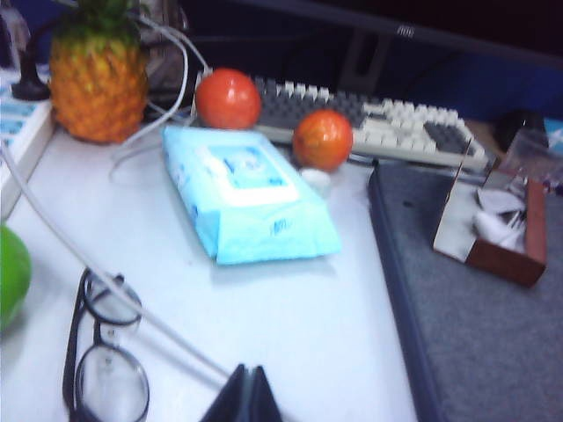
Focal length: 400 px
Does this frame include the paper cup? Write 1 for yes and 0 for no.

0

Camera-wise, the surface at (80, 317) or the surface at (370, 26), which is closer?

The surface at (80, 317)

